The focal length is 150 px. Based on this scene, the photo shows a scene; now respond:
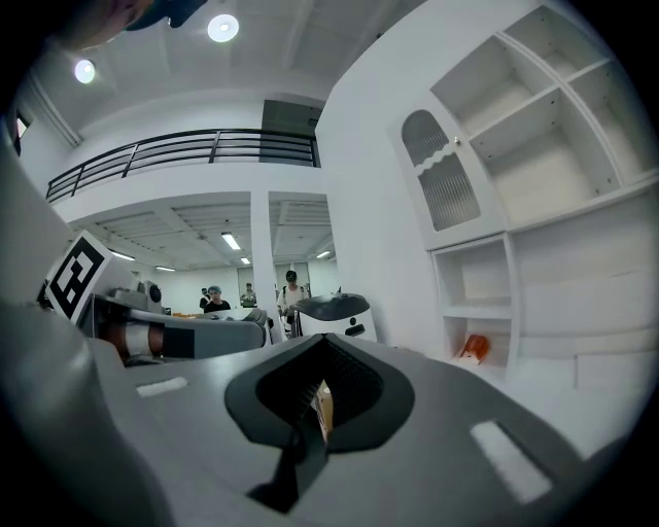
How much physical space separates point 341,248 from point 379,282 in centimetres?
68.8

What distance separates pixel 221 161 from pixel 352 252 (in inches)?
85.66

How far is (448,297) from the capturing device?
53.2 cm

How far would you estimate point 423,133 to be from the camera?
0.46 meters

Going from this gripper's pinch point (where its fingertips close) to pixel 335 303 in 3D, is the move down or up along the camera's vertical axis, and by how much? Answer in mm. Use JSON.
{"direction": "down", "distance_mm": 216}

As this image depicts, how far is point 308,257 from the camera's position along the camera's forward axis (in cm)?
497.7

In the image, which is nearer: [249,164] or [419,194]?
[419,194]

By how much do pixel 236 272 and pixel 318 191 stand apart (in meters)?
4.38

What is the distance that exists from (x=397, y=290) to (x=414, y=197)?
2.146 feet

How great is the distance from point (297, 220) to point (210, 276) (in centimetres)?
390.0

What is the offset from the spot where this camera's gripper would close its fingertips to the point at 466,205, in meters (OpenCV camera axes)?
(0.447, -0.235, 0.277)

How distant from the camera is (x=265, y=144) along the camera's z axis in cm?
196.2

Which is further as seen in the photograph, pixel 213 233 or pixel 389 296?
pixel 213 233

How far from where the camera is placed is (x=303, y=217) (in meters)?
3.02

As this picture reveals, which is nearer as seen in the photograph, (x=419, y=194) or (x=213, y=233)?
(x=419, y=194)

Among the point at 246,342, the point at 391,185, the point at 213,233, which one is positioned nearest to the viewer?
the point at 246,342

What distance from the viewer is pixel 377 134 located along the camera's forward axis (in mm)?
984

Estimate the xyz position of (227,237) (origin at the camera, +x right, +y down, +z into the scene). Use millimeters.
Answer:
(-1954, -482, 2668)

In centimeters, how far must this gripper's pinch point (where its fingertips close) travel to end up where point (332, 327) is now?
88.3

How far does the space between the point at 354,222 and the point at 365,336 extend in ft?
3.24

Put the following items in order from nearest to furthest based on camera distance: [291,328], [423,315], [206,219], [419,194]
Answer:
[419,194], [423,315], [291,328], [206,219]

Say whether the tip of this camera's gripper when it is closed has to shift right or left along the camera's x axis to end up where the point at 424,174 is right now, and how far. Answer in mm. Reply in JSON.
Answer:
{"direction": "right", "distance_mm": 380}

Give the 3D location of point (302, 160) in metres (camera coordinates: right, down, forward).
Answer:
(-0.411, -1.586, 2.145)

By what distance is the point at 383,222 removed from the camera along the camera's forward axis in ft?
3.56

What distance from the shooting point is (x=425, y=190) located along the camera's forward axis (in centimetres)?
51.5

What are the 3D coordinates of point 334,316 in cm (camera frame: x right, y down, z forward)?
(3.4, 33.9, 94.1)

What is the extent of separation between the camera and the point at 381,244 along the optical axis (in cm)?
112.9
